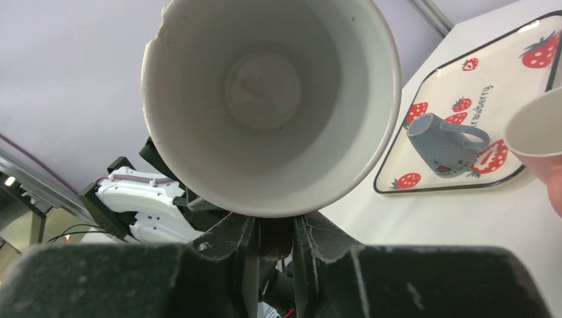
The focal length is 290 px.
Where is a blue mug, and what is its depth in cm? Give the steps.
Position in the image: (447, 150)
Edges: (408, 136), (476, 158)
Size in the image = √((476 − 408)² + (158 − 136)²) = 71 px
Actual size ≈ 9.9 cm
Distance from the camera = focal length × actual size / size in the image = 290 × 9.9 / 71 = 40.4 cm
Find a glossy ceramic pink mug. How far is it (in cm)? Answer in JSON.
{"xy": [533, 130], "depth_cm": 27.0}
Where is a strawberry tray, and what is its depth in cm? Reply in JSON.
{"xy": [474, 91], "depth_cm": 51.3}
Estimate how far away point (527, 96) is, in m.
0.409
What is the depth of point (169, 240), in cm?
49.5
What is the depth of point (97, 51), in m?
0.681
